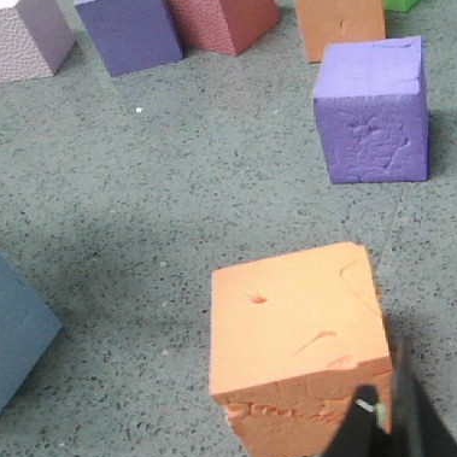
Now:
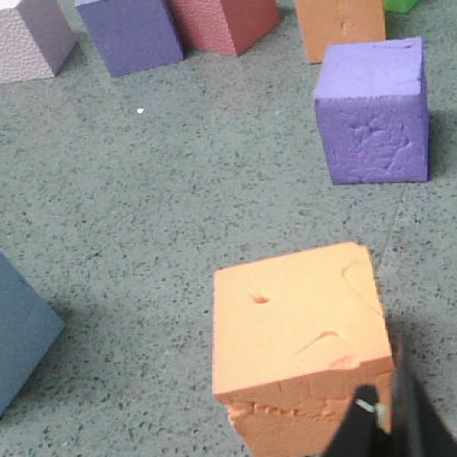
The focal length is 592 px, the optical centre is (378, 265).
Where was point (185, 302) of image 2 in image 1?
[183, 301]
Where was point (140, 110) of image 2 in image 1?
[139, 109]
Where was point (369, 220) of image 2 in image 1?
[368, 219]
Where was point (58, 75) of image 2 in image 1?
[57, 74]
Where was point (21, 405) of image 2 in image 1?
[18, 405]
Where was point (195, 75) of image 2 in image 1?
[194, 74]
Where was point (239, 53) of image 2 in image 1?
[238, 52]
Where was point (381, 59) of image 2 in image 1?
[380, 58]
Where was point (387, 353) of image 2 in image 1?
[385, 353]
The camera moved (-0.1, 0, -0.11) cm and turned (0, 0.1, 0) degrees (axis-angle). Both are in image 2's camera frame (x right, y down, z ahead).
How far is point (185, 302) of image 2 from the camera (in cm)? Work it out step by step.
In image 1: (183, 301)
Lens distortion: small
Corrected for the turn = (183, 301) rotated by (0, -0.1, 0) degrees = (182, 301)
Shift in x = 182 - 185 = -3 px, too small to triangulate
Estimated depth ≈ 31.3 cm
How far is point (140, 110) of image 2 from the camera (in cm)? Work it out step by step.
In image 1: (139, 109)
Lens distortion: small
Corrected for the turn = (139, 109) rotated by (0, -0.1, 0) degrees = (138, 109)
Shift in x = 138 - 140 = -2 px, too small to triangulate
Estimated depth ≈ 44.7 cm
